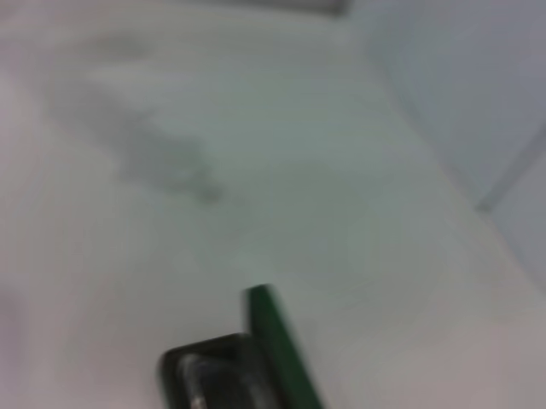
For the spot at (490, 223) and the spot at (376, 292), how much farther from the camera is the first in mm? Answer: Just about 89 mm.
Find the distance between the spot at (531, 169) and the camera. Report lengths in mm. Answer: 506 mm or so.
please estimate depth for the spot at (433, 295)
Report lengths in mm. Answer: Around 494 mm.
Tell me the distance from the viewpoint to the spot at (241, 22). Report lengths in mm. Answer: The depth is 749 mm.
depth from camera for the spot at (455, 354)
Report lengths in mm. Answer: Estimated at 453 mm.
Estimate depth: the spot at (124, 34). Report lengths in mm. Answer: 639 mm from the camera.
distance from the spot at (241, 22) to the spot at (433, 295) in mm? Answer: Around 477 mm.
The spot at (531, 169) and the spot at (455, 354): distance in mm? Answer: approx 196 mm
